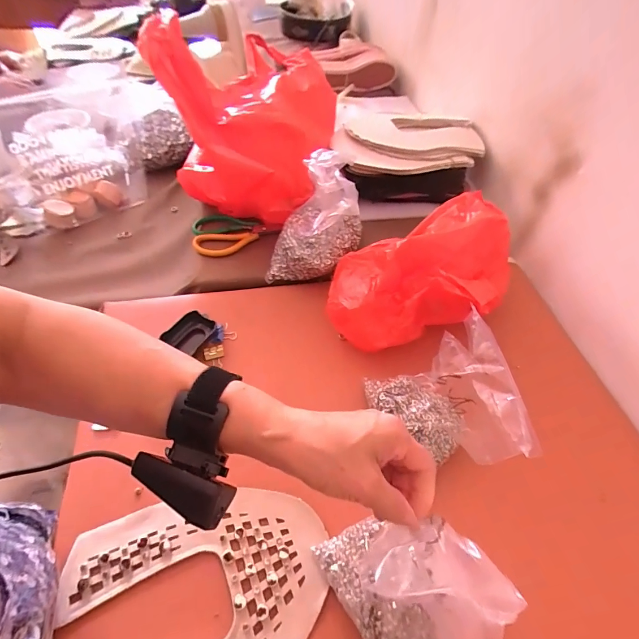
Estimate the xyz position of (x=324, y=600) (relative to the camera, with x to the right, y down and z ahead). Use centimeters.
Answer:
(0.5, 26.8, 34.6)

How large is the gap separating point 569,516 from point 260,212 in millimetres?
640

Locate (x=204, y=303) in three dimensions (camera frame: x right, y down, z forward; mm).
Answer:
(-187, -26, 593)

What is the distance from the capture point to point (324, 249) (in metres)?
0.554

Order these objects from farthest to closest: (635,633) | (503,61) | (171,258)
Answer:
(503,61), (171,258), (635,633)

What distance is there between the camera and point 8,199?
68.7 cm

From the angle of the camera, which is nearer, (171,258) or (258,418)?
(258,418)

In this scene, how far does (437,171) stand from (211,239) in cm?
44.5

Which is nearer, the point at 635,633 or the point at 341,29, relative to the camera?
the point at 635,633

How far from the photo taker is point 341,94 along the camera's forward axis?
1.087 metres

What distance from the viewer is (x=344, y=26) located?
1299mm

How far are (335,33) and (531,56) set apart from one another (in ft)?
2.364

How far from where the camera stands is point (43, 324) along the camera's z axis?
233mm

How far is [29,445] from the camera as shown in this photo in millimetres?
889

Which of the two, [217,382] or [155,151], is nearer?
[217,382]

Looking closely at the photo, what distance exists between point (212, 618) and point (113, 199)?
2.659 ft

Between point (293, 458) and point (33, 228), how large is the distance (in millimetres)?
804

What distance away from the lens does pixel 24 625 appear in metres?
0.246

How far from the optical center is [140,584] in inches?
13.77

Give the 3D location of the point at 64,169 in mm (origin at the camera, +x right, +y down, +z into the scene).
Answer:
(-531, -311, 757)

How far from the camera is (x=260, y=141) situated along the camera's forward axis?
658 mm

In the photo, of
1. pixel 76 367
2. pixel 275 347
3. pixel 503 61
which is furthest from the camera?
pixel 503 61

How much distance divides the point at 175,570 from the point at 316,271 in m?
0.406
